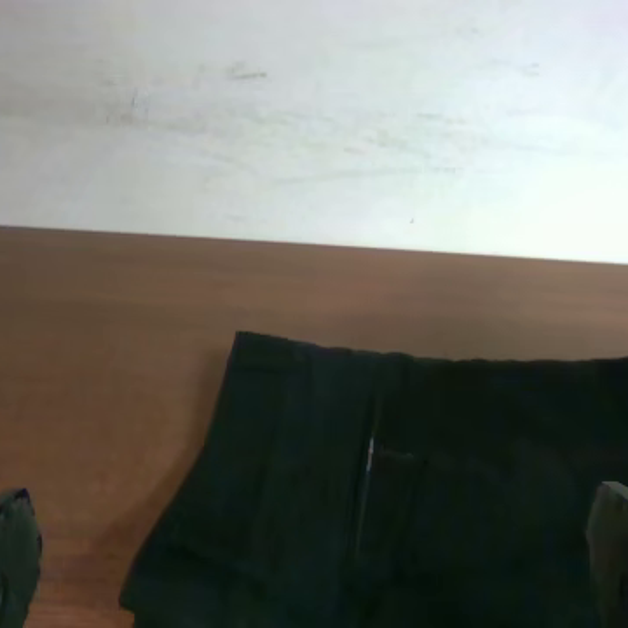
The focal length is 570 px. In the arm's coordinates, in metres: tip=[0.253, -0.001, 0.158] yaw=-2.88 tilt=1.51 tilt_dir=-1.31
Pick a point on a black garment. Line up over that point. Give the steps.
Black garment: pixel (299, 541)
Where the gripper would land: below the picture
Offset right in the picture ≈ 0.005 m
Offset up in the picture ≈ 0.129 m
Picture right, in the arm's axes = (cos(yaw), sin(yaw)) = (cos(-2.88), sin(-2.88)) = (-0.966, -0.259)
Picture up, in the arm's axes = (-sin(yaw), cos(yaw)) = (0.259, -0.966)
Move = offset right · picture right + offset up · picture up = 0.005 · (-0.966, -0.259) + 0.129 · (0.259, -0.966) = (0.029, -0.126) m
Goal = tip + move = (0.253, -0.001) + (0.029, -0.126) = (0.282, -0.127) m
Distance to move = √(0.029² + (-0.126)²) = 0.129 m
Lined up before moving (within 0.02 m)? 0.129 ≥ 0.02, so no
